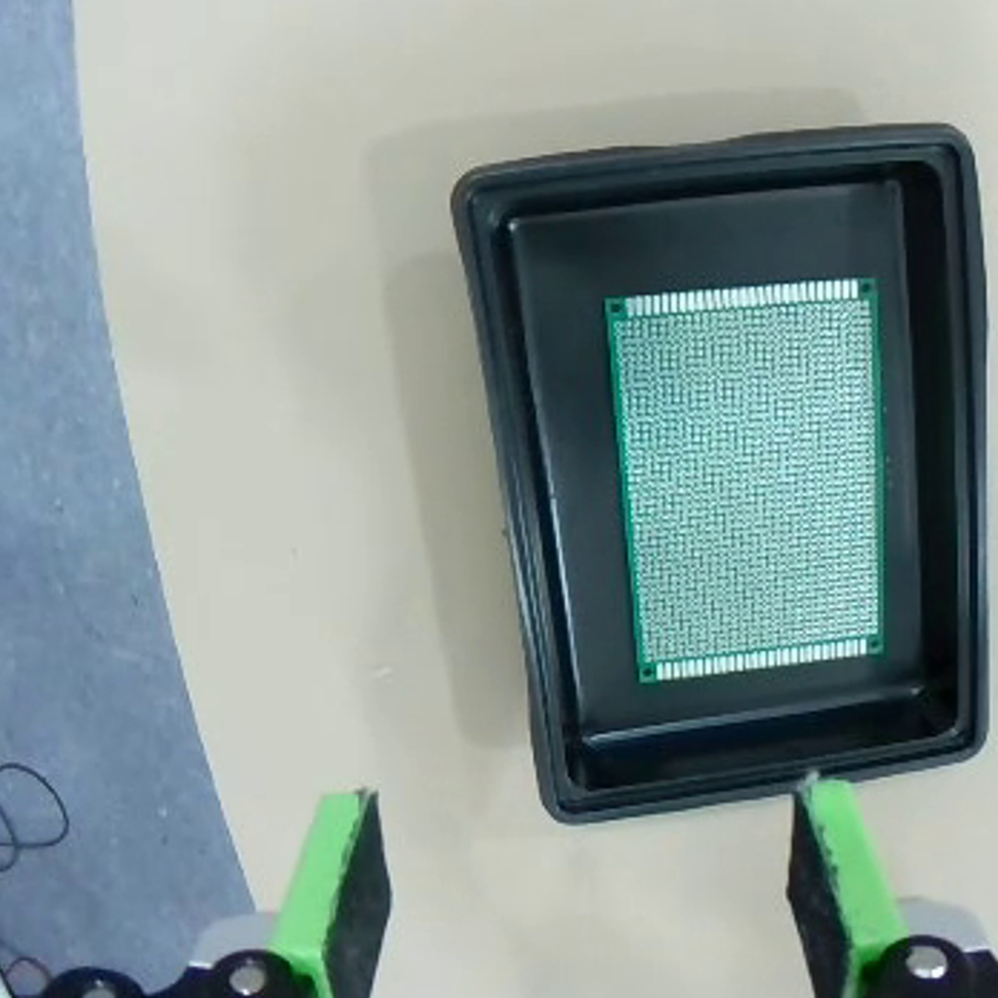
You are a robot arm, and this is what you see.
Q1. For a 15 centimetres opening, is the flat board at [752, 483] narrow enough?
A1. Yep

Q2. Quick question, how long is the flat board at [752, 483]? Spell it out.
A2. Twelve centimetres

